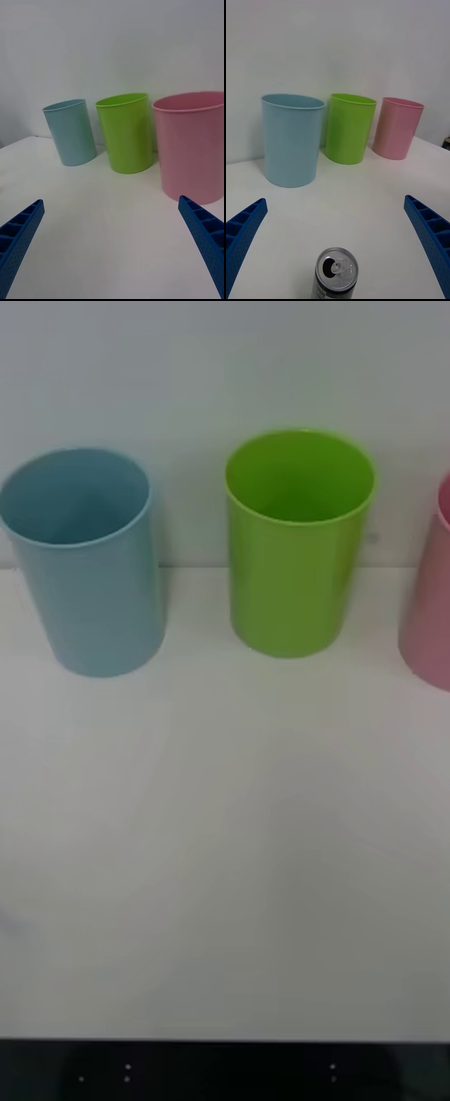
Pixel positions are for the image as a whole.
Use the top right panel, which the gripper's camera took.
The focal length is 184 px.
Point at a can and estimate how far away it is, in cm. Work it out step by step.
Location: (335, 275)
Edges: (315, 271), (357, 277)
Apparent span = sqrt((357 - 315)^2 + (277 - 271)^2) = 42 px
Real span ≈ 5.0 cm
Depth = focal length * real span / apparent span = 184 * 5.0 / 42 = 21.9 cm
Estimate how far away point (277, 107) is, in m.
0.399
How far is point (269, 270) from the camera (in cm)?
30.0
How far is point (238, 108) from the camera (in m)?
0.521
